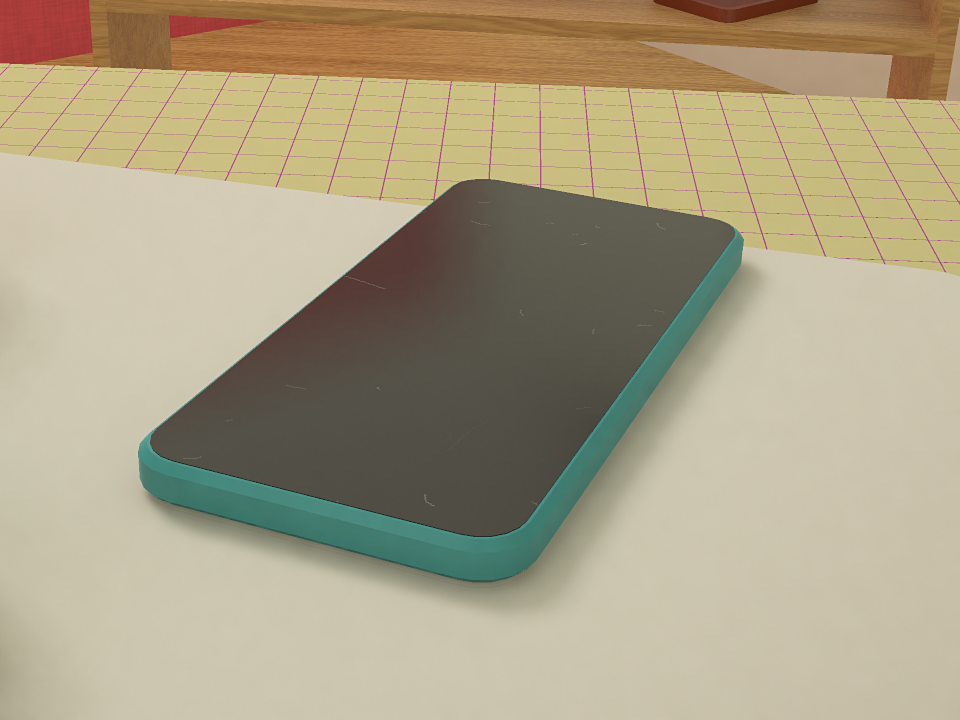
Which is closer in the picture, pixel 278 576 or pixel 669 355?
pixel 278 576

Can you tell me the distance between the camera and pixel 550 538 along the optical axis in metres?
0.263

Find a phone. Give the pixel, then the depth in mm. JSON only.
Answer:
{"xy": [452, 380], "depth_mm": 296}

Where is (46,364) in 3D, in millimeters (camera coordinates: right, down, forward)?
(-83, 1, 314)

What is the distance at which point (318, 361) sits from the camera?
301mm

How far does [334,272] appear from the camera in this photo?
0.356 metres

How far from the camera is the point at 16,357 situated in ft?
1.039

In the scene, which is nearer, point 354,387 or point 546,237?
point 354,387

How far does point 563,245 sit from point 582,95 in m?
0.131

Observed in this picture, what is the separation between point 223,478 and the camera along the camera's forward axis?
0.265 metres

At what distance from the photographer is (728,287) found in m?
0.356

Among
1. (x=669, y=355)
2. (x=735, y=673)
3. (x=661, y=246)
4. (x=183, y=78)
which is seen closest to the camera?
(x=735, y=673)

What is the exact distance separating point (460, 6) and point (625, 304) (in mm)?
1325

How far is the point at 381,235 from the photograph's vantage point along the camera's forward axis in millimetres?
376

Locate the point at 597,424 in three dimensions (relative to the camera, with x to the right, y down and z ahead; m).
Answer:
(0.020, 0.011, 0.284)

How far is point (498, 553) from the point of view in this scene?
0.251 metres

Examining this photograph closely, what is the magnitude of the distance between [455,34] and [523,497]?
328.7 centimetres

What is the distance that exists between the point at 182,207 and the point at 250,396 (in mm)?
111
